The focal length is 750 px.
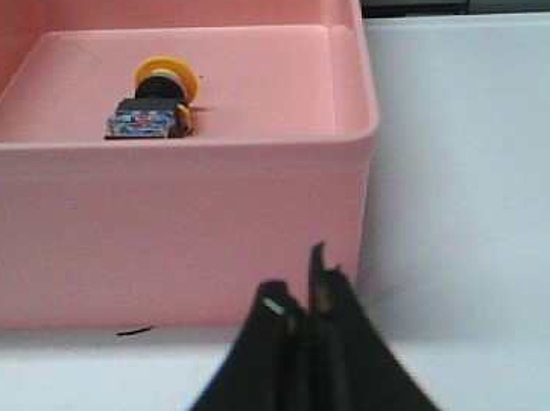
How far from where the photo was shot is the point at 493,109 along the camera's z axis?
464 millimetres

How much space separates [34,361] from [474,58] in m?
0.349

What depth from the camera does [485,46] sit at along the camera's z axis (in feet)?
1.731

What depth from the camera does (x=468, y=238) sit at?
1.223 feet

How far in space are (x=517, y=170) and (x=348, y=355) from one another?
0.350 m

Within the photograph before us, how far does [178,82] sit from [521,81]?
0.743 ft

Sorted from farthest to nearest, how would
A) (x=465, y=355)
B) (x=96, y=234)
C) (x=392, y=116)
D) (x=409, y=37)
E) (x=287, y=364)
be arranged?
1. (x=409, y=37)
2. (x=392, y=116)
3. (x=465, y=355)
4. (x=96, y=234)
5. (x=287, y=364)

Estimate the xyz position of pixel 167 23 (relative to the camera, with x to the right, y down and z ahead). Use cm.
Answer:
(-8.2, -13.9, 56.2)

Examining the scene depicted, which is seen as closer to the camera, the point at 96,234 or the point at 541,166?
the point at 96,234

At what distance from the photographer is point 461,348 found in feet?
1.052

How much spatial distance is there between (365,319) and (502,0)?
536mm

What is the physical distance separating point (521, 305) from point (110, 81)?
0.306m

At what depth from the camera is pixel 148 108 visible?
1.363 feet

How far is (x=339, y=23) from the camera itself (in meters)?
0.440

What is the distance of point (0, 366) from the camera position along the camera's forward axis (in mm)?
324

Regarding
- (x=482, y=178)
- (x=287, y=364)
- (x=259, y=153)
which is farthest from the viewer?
(x=482, y=178)

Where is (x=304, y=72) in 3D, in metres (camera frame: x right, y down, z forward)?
(0.020, -0.092, 0.506)

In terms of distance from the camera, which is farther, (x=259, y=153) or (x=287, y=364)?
(x=259, y=153)

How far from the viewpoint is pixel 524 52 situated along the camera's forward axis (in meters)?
0.519

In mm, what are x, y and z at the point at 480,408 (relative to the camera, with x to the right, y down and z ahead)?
(79, 78, 297)

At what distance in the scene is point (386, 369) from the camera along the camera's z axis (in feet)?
0.287

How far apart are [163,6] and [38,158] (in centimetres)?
31.5

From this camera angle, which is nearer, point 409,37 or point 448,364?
point 448,364
